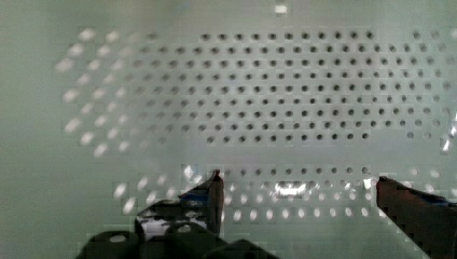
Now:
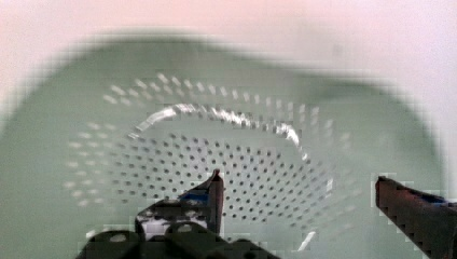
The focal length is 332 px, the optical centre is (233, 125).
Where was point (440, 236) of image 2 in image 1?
on the gripper
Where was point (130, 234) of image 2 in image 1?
on the gripper
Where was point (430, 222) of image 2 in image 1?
on the gripper
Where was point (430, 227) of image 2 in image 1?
on the gripper
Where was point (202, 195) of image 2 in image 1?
on the gripper
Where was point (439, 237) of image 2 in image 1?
on the gripper
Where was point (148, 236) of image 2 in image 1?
on the gripper
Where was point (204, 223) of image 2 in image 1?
on the gripper
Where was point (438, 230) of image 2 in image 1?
on the gripper
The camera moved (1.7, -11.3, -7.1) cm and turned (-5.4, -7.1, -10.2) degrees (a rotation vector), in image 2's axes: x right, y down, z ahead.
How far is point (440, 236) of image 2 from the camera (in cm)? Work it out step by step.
In image 1: it moves with the camera, so can't triangulate
Estimated depth ≈ 12.0 cm
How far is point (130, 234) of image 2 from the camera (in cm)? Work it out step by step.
In image 1: it moves with the camera, so can't triangulate
Estimated depth ≈ 9.8 cm
